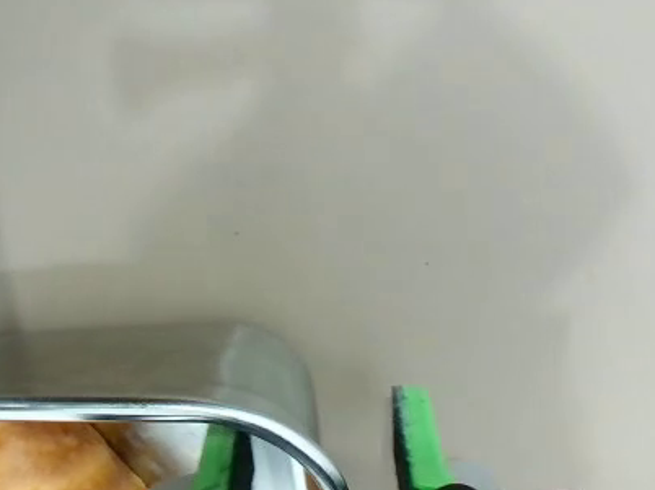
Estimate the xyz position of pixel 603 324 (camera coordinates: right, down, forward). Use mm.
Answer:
(76, 21, 150)

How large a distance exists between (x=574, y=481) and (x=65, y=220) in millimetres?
166

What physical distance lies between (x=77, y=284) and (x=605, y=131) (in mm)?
139

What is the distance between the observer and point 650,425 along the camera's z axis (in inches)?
6.33

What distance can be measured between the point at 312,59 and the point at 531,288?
0.079 m

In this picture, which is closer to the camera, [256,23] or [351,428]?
[256,23]

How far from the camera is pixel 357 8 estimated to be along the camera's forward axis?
0.127 m

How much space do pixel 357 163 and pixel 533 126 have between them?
4.3cm

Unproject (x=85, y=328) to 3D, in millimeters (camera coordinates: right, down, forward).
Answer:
(-64, 21, 147)

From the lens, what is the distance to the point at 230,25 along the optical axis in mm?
127

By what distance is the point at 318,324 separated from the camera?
14.8cm

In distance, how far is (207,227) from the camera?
14.0cm

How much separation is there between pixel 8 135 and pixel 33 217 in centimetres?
2.2

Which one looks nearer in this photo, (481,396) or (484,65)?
(484,65)

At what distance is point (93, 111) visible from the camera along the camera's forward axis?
13.1cm

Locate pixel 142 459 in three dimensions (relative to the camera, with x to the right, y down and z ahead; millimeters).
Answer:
(-53, 60, 154)

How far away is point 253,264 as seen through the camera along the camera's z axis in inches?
5.64

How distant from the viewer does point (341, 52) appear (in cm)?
13.0

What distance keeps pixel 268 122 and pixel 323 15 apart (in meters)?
0.028

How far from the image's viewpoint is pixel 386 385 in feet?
0.503
